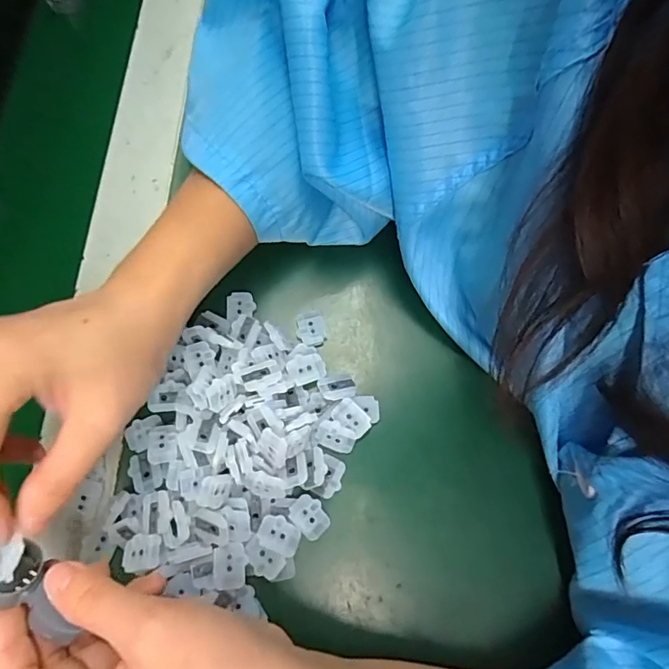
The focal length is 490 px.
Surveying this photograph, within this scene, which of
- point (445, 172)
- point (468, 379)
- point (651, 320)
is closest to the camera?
point (651, 320)

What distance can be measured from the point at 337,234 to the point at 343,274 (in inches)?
1.03

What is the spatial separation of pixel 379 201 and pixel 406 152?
0.111 feet

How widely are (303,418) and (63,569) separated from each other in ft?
0.419

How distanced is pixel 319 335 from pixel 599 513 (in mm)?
166

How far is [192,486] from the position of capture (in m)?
0.250

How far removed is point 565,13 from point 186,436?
24.0 centimetres

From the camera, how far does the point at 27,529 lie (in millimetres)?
193

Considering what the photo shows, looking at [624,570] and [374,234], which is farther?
[374,234]

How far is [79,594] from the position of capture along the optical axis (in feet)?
0.640

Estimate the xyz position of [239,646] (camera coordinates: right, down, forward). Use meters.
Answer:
(-0.037, 0.120, 0.189)

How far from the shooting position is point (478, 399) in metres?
0.289

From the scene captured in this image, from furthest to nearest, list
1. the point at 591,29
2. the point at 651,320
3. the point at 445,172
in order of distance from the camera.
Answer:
the point at 445,172 > the point at 651,320 > the point at 591,29

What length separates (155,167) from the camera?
33.4 cm

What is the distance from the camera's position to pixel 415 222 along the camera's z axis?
258 mm

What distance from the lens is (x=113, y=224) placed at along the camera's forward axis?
1.048 feet

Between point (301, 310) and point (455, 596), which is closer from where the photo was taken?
point (455, 596)

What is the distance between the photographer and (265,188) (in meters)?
0.256

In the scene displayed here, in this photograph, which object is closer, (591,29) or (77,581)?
(591,29)

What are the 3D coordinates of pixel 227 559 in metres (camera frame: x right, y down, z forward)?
(-0.054, 0.114, 0.247)

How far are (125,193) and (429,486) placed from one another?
271mm

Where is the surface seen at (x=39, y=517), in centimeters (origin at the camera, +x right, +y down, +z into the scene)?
(-12.0, 7.4, 19.5)

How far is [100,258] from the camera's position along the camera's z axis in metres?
0.316
